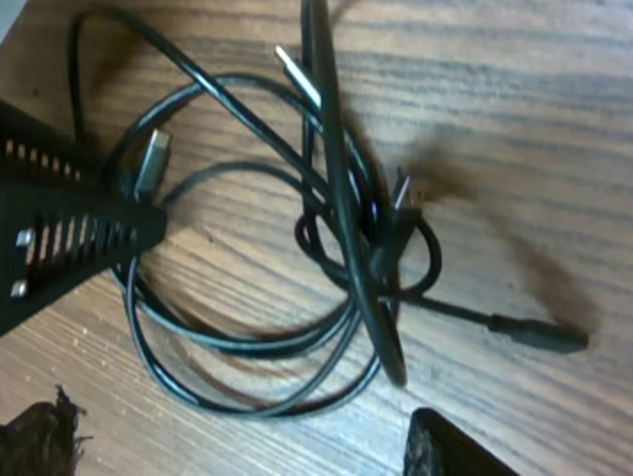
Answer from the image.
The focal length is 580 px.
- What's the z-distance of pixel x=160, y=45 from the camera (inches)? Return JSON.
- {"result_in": 9.2}
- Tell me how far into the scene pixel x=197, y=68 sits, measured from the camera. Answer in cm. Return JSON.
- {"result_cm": 22.6}
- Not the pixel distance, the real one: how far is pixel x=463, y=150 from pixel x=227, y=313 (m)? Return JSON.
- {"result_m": 0.126}
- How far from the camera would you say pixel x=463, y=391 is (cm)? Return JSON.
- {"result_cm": 23.8}
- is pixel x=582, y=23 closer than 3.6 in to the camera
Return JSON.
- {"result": false}
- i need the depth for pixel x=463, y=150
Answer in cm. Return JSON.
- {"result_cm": 21.4}
